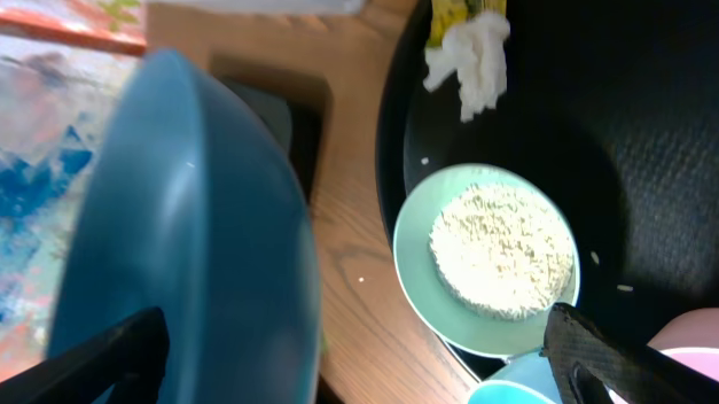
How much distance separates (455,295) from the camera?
0.896 feet

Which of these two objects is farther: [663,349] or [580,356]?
[663,349]

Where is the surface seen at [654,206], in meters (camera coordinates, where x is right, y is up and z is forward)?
(0.162, -0.002, 0.204)

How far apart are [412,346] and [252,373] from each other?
0.858 feet

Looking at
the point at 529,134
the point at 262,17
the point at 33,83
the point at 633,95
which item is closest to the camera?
the point at 633,95

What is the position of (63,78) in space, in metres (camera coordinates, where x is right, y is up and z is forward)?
(-0.539, 0.225, 0.666)

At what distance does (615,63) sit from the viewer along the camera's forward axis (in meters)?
0.209

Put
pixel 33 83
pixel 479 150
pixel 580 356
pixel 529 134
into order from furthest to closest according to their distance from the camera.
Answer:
pixel 33 83, pixel 479 150, pixel 529 134, pixel 580 356

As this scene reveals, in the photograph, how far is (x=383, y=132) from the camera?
0.304 m

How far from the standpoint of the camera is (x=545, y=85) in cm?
23.4

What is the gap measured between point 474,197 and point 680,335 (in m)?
0.133

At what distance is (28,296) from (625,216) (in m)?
1.011

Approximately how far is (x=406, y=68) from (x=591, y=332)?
0.816 ft

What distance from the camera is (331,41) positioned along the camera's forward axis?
361 mm

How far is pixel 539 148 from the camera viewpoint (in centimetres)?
24.1

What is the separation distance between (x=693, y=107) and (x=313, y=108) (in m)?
0.301

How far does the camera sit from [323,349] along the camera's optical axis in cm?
42.0

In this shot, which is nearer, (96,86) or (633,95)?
(633,95)

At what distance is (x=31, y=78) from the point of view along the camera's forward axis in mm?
636

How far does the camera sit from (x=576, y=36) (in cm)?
22.0

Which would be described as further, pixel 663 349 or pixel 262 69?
pixel 262 69

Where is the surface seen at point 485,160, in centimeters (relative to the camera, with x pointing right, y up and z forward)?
(9.0, 3.0, 26.6)

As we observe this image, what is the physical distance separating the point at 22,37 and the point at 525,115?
793mm
